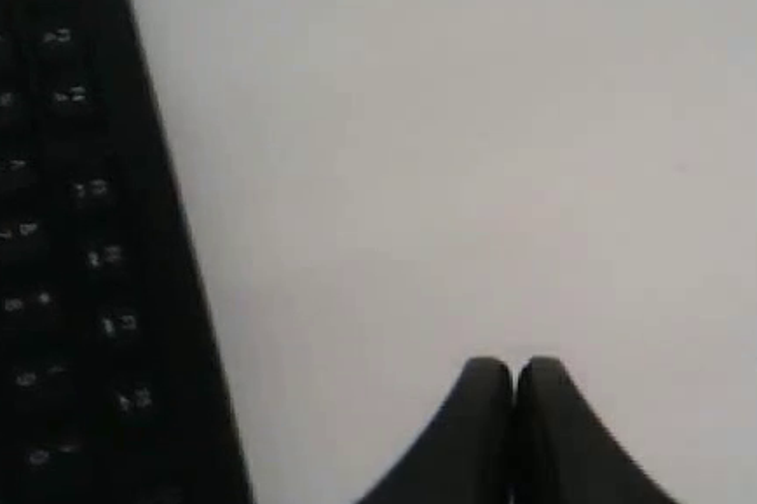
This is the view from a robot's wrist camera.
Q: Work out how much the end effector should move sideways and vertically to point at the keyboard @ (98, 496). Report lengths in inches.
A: left: 3.7 and down: 2.1
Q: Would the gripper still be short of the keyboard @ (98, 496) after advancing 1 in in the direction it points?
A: Yes.
